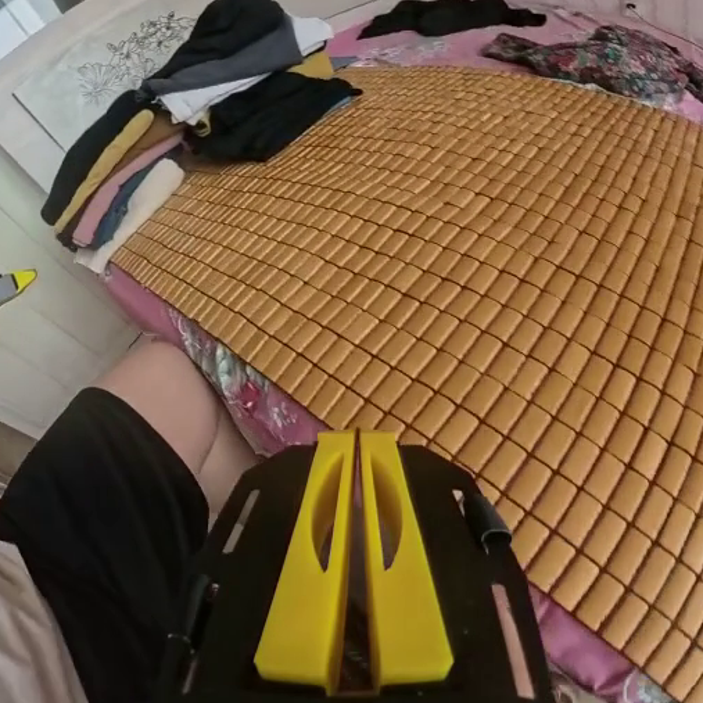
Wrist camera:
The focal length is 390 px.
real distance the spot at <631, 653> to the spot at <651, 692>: 5.5 centimetres.
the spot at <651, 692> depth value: 17.7 centimetres.
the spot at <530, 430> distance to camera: 32.0 centimetres.
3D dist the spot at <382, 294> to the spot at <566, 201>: 29.6 centimetres.
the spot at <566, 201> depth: 48.0 centimetres.
